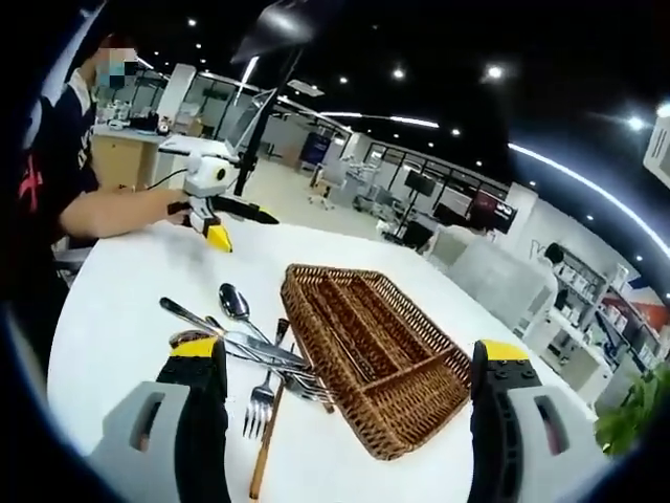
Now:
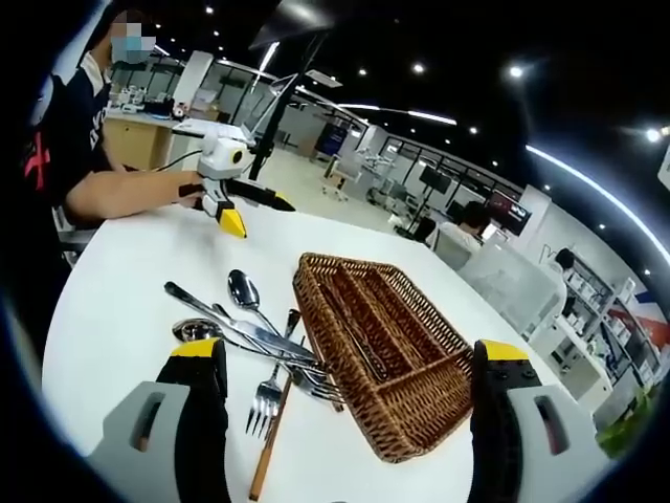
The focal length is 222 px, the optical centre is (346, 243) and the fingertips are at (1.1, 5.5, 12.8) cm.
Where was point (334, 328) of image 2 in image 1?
[321, 334]
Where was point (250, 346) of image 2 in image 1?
[242, 354]
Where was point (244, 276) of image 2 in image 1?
[234, 288]
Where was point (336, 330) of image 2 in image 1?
[323, 336]
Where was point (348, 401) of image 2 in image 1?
[338, 403]
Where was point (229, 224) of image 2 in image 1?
[216, 240]
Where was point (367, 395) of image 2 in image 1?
[355, 396]
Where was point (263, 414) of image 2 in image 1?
[258, 417]
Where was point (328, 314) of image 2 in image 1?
[314, 321]
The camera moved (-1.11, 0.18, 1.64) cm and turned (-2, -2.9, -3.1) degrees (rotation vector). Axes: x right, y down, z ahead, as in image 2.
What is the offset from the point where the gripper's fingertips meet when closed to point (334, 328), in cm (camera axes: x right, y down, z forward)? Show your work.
Same point in image 1: (321, 334)
Lens distortion: small
With the camera's turn undone = (321, 334) rotated by (2, 2.9, 3.1) degrees = (328, 324)
Parallax in x = 328 - 334 = -6 px, too small to triangulate
Estimated depth ≈ 26.3 cm
Right of the camera ≈ -1.5 cm
Down from the camera ≈ 10.7 cm
From the fingertips = (right, down, depth) - fingertips = (-1.5, 10.7, 26.3) - (1.1, 5.5, 12.8) = (-2.6, 5.2, 13.5) cm
Between the fingers? no
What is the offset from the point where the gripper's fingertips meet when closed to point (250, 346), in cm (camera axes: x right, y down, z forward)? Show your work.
Same point in image 1: (242, 354)
Lens distortion: too large to triangulate
Estimated depth ≈ 23.2 cm
Right of the camera ≈ -11.8 cm
Down from the camera ≈ 12.7 cm
From the fingertips = (right, down, depth) - fingertips = (-11.8, 12.7, 23.2) - (1.1, 5.5, 12.8) = (-12.9, 7.2, 10.4) cm
Between the fingers? no
